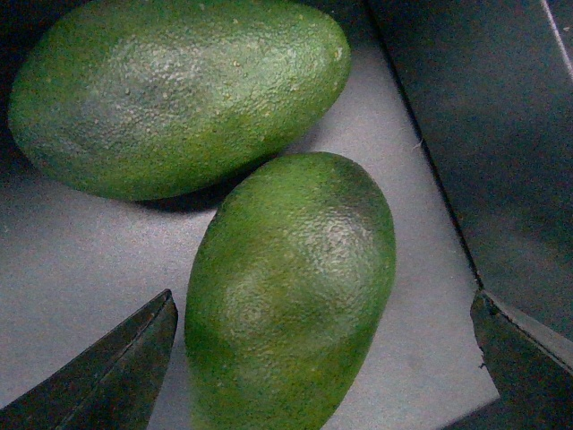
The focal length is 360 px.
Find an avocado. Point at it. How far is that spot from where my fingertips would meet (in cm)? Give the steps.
Where the fingertips would meet: at (315, 299), depth ≈ 10.0 cm
Avocado: at (291, 296), depth ≈ 8.6 cm
Ahead = object depth - fingertip depth = 8.6 - 10.0 = -1.4 cm
Right of the fingertips ≈ -0.7 cm
Down from the fingertips ≈ -0.4 cm
Total distance = √(ahead² + right² + down²) = √((-1.4)² + (-0.7)² + (-0.4)²) = 1.6 cm
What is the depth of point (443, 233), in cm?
14.5
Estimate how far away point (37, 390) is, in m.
0.067
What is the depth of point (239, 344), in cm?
8.6
